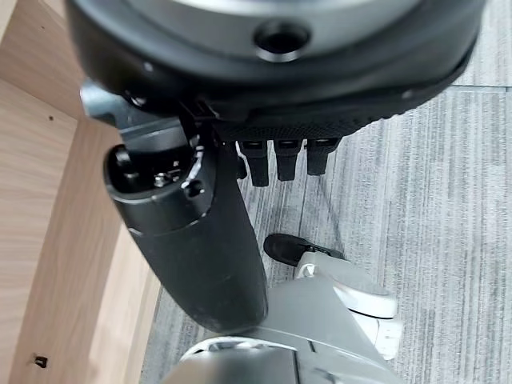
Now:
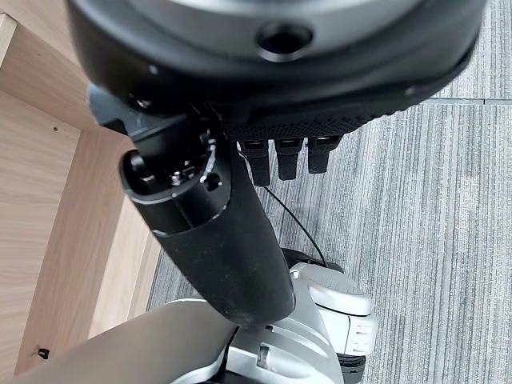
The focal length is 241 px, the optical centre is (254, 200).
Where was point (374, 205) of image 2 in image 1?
[399, 195]
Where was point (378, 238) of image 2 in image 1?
[405, 229]
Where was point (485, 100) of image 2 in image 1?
[507, 88]
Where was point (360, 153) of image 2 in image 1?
[383, 141]
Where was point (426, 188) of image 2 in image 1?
[453, 177]
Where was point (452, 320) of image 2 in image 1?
[482, 312]
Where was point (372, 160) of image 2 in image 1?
[395, 149]
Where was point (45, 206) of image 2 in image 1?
[40, 201]
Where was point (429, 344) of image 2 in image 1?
[459, 337]
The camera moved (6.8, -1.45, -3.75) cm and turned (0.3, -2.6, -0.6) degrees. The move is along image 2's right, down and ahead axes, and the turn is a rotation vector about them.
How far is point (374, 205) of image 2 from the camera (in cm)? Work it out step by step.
In image 1: (399, 195)
Lens distortion: small
With the camera's turn undone = (399, 195) rotated by (-0.3, 2.6, 0.6) degrees = (414, 198)
Shift in x = 414 - 374 = 40 px
Pixels from centre = 414 - 254 = 160 px
Depth = (focal length · move right - pixels from centre · move ahead) / shift = (241 · 6.8 - 160 · (-3.75)) / 40 = (1638.8 - (-600)) / 40 = 2238.8 / 40 = 56.0 cm
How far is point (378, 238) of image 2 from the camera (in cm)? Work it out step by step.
In image 1: (405, 229)
Lens distortion: small
With the camera's turn undone = (405, 229) rotated by (-0.3, 2.6, 0.6) degrees = (420, 233)
Shift in x = 420 - 378 = 42 px
Pixels from centre = 420 - 254 = 166 px
Depth = (focal length · move right - pixels from centre · move ahead) / shift = (241 · 6.8 - 166 · (-3.75)) / 42 = (1638.8 - (-622.5)) / 42 = 2261.3 / 42 = 53.8 cm
